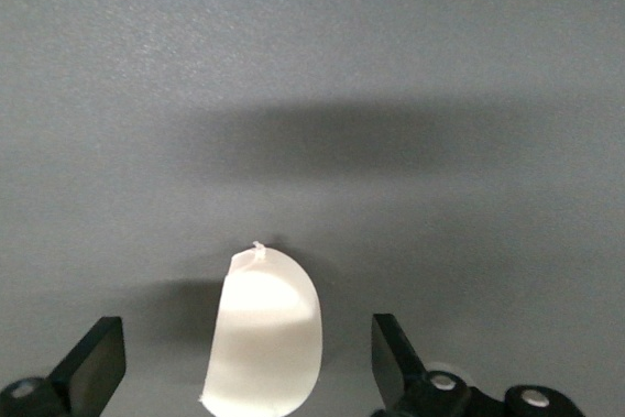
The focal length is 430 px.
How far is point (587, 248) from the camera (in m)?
0.178
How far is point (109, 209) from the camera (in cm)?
17.8
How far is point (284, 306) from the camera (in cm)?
15.6
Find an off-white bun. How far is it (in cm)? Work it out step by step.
Location: (263, 336)
Edges: (215, 327), (323, 348)
Apparent span = √((323 − 215)² + (348 − 327)²) = 110 px
True span ≈ 4.1 cm
Depth = focal length × true span ÷ apparent span = 430 × 4.1 ÷ 110 = 16.0 cm
